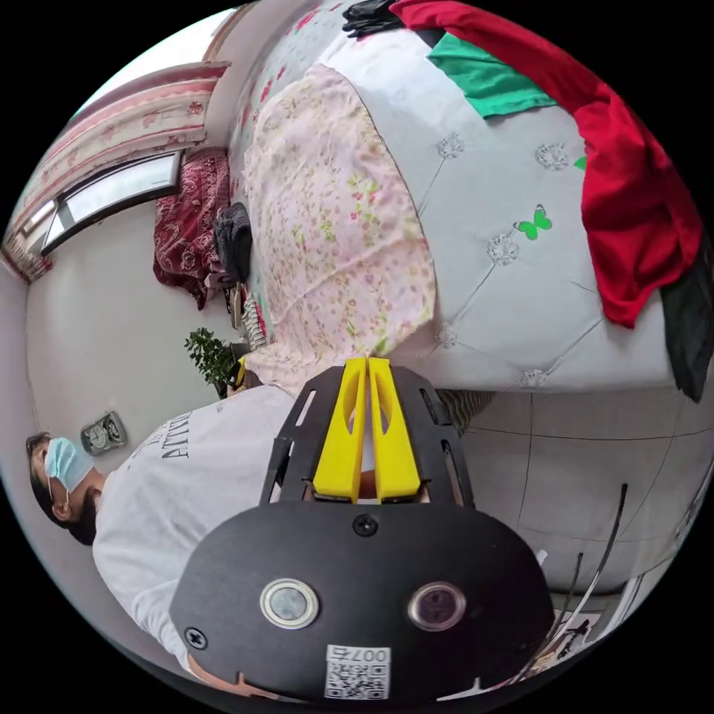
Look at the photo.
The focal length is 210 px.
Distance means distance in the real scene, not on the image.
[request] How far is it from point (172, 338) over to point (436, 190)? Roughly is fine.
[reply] 72 in
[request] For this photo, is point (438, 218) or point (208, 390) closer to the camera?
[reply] Point (438, 218)
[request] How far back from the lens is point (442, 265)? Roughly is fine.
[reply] 8 in
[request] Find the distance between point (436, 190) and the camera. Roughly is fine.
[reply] 7 in
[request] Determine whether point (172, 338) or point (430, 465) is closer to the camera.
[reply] Point (430, 465)
